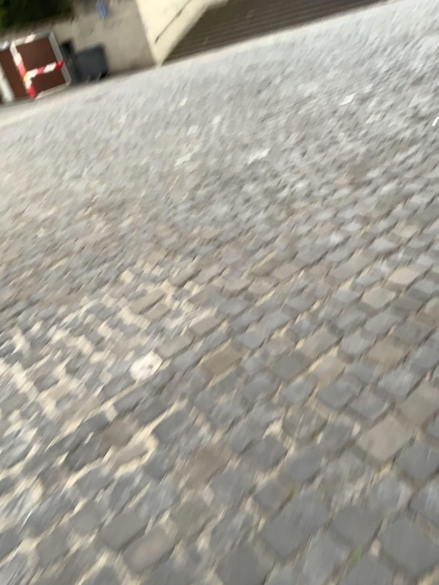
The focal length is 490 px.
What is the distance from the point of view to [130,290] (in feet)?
9.54

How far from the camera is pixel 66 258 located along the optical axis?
3600 millimetres

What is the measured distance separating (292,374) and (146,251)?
1.67 meters

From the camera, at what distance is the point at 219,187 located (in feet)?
12.8

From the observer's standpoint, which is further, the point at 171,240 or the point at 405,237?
the point at 171,240

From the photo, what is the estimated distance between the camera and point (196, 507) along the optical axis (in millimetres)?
1565

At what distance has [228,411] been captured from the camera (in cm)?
187

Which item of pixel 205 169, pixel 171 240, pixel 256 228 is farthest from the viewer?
pixel 205 169

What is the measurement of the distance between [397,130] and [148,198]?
2117 millimetres

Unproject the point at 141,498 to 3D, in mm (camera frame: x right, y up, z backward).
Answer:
(-265, -700, -1654)

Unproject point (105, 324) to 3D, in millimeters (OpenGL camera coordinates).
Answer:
(-630, -184, -2682)

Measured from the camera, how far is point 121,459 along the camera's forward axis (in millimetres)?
1822

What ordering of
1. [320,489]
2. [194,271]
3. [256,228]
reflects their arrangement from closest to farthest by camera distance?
[320,489] < [194,271] < [256,228]

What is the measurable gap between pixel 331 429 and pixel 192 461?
50 centimetres

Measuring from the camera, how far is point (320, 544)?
1.37 meters

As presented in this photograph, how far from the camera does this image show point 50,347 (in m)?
2.68

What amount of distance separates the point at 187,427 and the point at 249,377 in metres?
0.32

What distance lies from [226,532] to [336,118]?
4.19 metres

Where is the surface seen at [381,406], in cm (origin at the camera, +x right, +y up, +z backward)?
(56, -40, -169)

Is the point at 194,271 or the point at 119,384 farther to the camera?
the point at 194,271

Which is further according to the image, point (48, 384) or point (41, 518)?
point (48, 384)

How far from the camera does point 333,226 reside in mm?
2832

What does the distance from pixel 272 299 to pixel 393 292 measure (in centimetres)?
56
